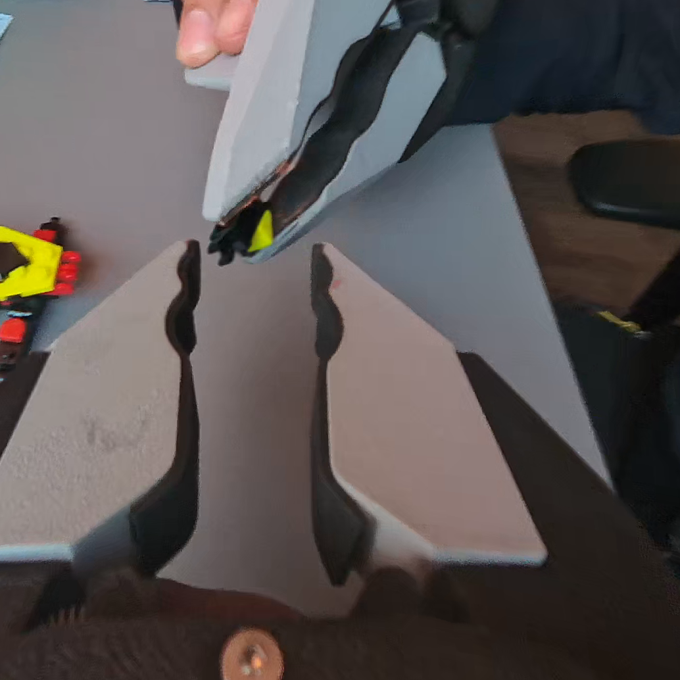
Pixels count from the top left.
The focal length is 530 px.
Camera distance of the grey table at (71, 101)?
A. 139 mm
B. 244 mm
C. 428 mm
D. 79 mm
B
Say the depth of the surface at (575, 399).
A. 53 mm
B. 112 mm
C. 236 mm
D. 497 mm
C
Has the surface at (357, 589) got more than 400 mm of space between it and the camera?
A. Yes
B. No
B
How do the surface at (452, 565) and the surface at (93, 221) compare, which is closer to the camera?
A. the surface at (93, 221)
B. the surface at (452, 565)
B
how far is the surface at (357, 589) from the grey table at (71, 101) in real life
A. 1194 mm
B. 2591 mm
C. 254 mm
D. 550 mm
C
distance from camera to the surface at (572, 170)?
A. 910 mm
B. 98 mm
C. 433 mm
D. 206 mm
C
